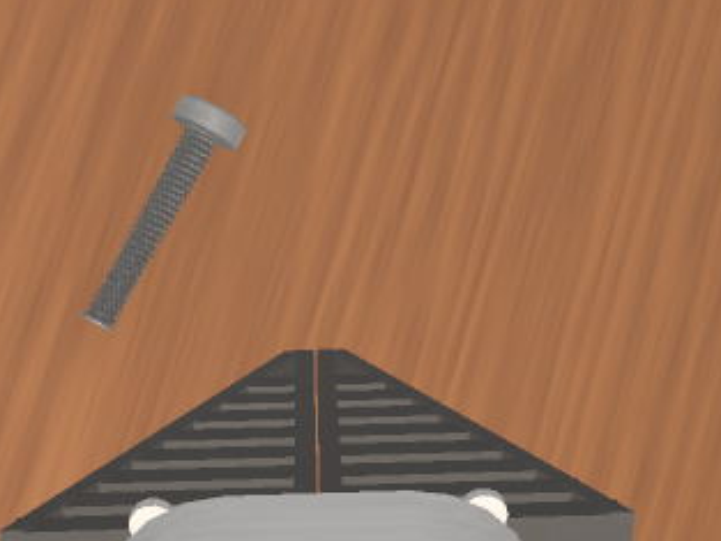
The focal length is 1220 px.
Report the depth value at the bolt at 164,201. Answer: ~313 mm
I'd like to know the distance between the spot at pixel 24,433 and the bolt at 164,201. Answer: ~69 mm
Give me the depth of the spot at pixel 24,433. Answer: ~317 mm
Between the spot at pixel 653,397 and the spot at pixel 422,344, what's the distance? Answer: ~78 mm
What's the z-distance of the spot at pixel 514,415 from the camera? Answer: ~364 mm
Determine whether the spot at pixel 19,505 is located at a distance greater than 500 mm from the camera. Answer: No
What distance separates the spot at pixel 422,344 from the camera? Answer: ~352 mm
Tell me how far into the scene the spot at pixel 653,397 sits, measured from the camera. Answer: ~379 mm
